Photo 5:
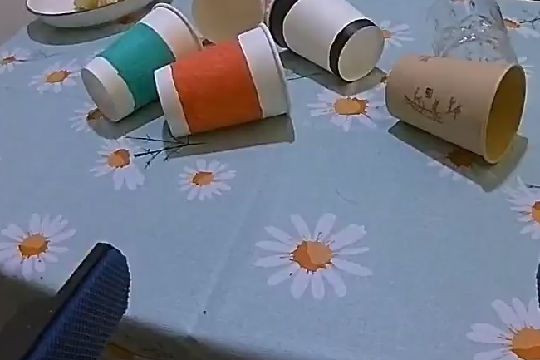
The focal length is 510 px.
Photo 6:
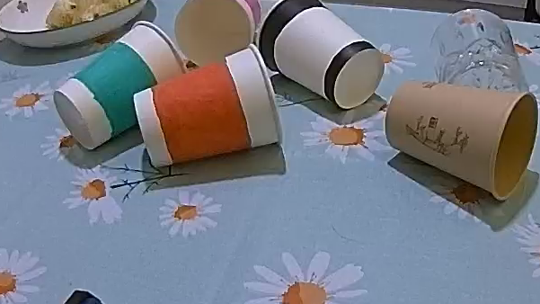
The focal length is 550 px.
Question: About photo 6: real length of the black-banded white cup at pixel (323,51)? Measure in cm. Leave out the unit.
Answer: 10.9

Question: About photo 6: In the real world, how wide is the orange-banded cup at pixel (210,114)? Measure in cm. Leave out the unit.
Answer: 6.2

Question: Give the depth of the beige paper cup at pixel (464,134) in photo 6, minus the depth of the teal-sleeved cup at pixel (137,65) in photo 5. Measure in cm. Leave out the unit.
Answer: -6.2

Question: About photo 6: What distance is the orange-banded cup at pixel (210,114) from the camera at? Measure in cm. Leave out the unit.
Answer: 35.5

